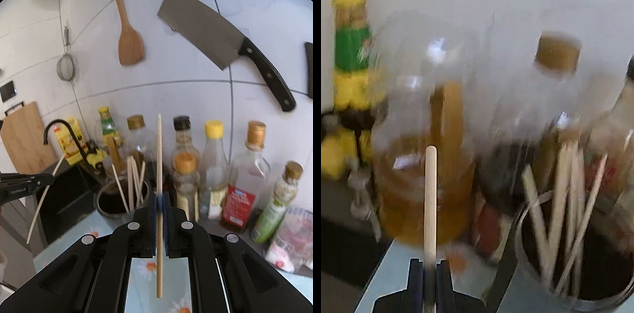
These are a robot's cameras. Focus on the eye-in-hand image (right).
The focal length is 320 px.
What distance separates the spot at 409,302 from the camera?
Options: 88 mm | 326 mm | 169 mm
88 mm
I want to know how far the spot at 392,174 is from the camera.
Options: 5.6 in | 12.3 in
12.3 in
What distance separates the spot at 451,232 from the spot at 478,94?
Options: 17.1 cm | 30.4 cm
17.1 cm
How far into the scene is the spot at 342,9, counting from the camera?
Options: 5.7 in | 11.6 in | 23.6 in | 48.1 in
11.6 in
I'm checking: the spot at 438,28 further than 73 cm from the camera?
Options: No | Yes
No
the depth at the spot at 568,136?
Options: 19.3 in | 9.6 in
9.6 in
